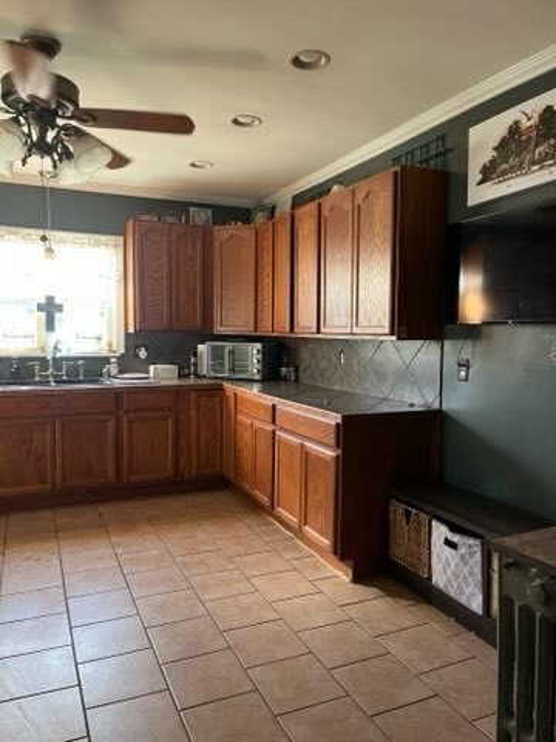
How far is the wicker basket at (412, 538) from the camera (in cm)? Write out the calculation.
Endpoints: (393, 498), (427, 579)
Physical size ≈ 43.9 cm
Size in pixels = sqrt((427 - 393)^2 + (579 - 498)^2) = 88 px
Focal length ≈ 550 px
Distance from the camera = focal length * physical size / size in pixels = 550 * 43.9 / 88 = 274.4 cm
